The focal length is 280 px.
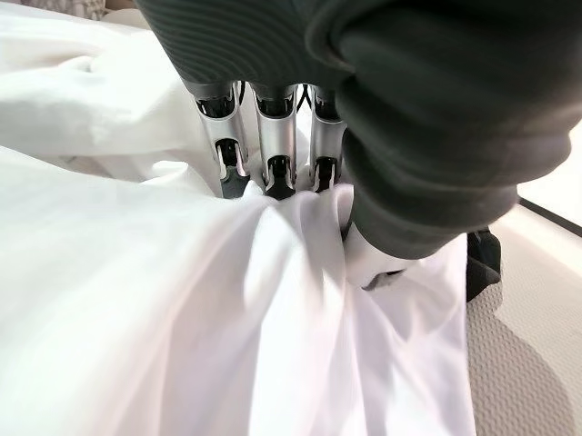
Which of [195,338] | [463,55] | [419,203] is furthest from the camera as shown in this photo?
[195,338]

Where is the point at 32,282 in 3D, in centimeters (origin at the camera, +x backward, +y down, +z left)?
(-9.6, 1.7, 9.1)

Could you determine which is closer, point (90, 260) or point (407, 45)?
point (407, 45)

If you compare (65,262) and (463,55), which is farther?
(65,262)

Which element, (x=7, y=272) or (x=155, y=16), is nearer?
(x=155, y=16)

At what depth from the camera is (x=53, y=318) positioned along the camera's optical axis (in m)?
0.089

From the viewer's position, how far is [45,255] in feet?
0.336

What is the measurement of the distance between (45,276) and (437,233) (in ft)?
0.416

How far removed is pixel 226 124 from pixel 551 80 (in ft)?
0.317

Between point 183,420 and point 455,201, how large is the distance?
90 millimetres

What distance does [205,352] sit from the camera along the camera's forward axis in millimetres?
88

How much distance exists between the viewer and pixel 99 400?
2.87 inches

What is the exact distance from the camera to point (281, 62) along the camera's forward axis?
0.222ft

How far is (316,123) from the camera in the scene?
0.361 ft

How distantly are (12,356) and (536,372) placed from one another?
17.6 cm

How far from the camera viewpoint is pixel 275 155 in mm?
119

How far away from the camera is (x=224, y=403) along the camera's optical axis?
0.082 m

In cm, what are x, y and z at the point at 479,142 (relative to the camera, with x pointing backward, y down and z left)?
(-4.9, -1.6, -3.1)

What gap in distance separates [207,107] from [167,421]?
0.100 metres

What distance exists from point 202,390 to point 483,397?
0.100m

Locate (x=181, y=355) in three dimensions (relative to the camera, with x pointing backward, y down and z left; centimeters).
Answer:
(-8.7, 3.7, 3.6)

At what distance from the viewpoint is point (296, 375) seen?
0.085 m

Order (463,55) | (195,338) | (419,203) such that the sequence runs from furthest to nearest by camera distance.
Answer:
(195,338)
(419,203)
(463,55)
